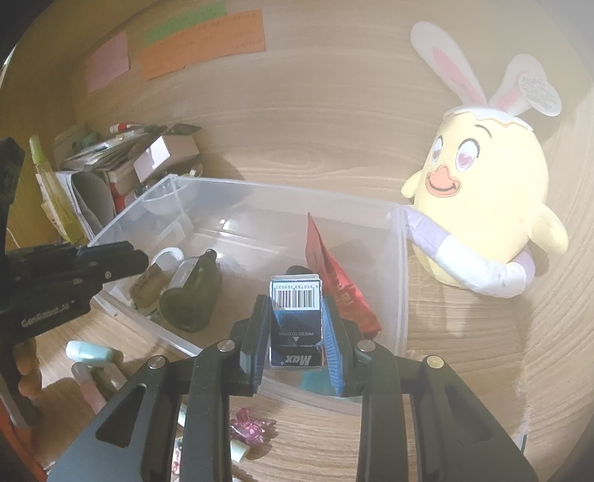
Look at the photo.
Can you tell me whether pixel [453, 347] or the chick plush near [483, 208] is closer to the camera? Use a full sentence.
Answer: Weighing pixel [453, 347] against the chick plush near [483, 208] for camera distance, the nearer is the chick plush near [483, 208].
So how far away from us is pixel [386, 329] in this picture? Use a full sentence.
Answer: The depth at pixel [386, 329] is 116 mm.
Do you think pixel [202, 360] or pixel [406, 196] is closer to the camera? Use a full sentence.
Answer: Pixel [202, 360] and pixel [406, 196] differ in depth, and the closer of them is pixel [202, 360].
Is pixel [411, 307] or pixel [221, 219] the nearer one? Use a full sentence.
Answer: Comparing how far pixel [411, 307] and pixel [221, 219] are from the camera, the nearer is pixel [411, 307].
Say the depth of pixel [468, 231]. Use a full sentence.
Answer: From the viewpoint of this photo, pixel [468, 231] is 134 mm away.
